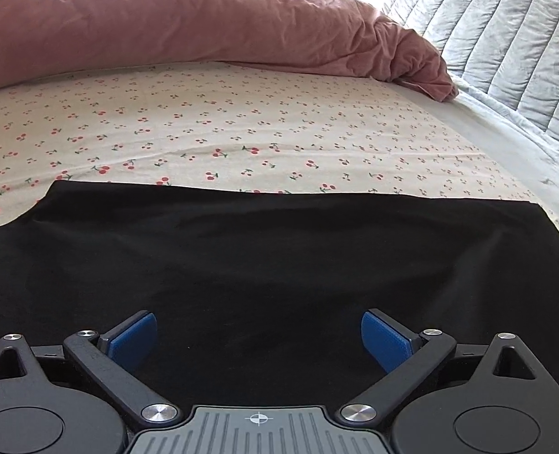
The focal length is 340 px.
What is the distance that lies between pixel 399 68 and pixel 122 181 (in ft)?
2.735

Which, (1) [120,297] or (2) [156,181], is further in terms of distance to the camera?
(2) [156,181]

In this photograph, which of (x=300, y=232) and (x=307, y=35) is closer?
(x=300, y=232)

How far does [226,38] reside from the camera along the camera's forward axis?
0.570m

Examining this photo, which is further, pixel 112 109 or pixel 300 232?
pixel 112 109

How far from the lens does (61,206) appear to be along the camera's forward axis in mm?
206

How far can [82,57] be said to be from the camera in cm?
43.9

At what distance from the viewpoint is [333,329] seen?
0.631ft

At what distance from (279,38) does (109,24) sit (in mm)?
344

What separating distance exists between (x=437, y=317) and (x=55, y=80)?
2.025 feet

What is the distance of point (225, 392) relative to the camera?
0.500 feet

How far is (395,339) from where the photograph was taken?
0.110 meters

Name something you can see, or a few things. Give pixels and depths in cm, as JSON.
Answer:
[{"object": "cherry-print sheet", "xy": [178, 121], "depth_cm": 38.2}, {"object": "pink duvet", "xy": [146, 26], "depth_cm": 47.3}]

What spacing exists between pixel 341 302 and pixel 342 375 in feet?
0.164

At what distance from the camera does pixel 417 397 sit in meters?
0.068

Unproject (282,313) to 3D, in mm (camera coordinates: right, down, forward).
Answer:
(2, 51, 195)

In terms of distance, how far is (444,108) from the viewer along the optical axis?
0.774 m

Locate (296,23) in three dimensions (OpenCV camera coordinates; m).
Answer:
(0.041, -0.435, 0.637)
